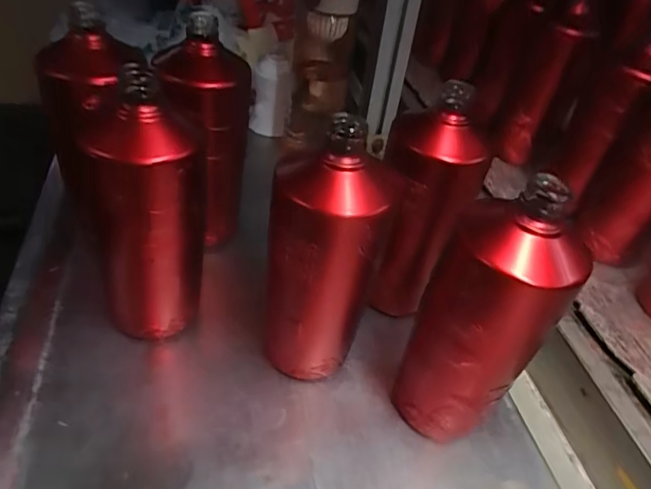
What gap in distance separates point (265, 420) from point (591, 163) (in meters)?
0.48

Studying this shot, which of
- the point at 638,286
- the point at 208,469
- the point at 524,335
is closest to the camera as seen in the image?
the point at 524,335

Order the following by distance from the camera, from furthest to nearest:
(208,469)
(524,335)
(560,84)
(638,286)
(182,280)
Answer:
(560,84) → (638,286) → (182,280) → (208,469) → (524,335)

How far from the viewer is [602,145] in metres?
0.58

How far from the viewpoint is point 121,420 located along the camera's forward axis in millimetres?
367

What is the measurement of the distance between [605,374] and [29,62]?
38.79 inches

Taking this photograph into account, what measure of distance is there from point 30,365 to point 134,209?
0.18 meters

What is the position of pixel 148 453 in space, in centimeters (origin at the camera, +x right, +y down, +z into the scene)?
(-12.5, 14.7, 35.2)

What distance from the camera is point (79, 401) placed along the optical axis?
1.228ft

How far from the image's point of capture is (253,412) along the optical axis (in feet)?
1.26

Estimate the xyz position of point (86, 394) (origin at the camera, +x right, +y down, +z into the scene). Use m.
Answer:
(-0.183, 0.115, 0.380)

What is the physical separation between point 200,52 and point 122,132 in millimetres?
131

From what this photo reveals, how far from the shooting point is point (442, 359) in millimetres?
337

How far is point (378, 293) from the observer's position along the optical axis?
0.47 m

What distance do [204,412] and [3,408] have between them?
0.14 metres

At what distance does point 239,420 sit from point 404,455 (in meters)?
0.13

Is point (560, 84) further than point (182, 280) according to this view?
Yes

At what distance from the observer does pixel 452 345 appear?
32.2 cm

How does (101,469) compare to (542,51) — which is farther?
(542,51)

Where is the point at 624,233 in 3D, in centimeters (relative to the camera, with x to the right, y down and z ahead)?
(33.0, -1.2, 54.8)

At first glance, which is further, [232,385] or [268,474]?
[232,385]

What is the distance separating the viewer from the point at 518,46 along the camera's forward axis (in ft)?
2.35

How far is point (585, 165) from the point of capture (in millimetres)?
600
